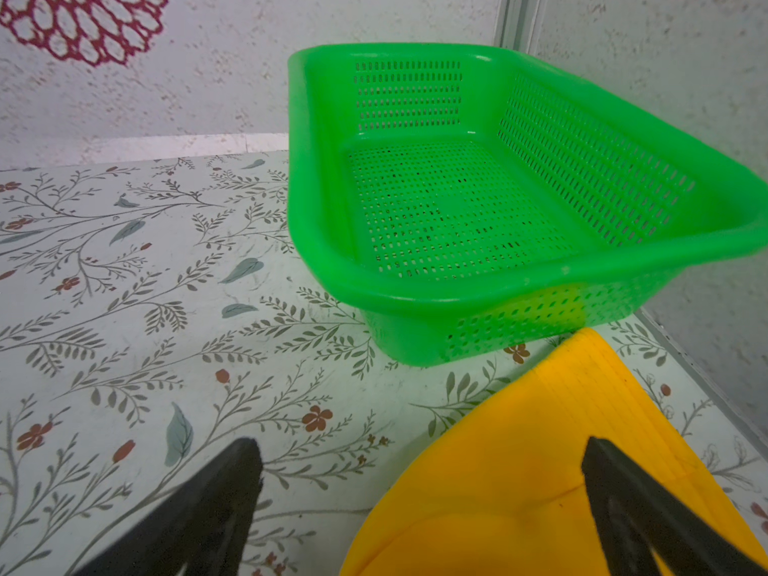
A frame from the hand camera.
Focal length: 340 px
[INFO] horizontal and vertical fingertip correction for the yellow cloth seen at 546,469: right by 6 cm, then down by 6 cm
[INFO] end effector approach distance the yellow cloth seen at 546,469: 4 cm
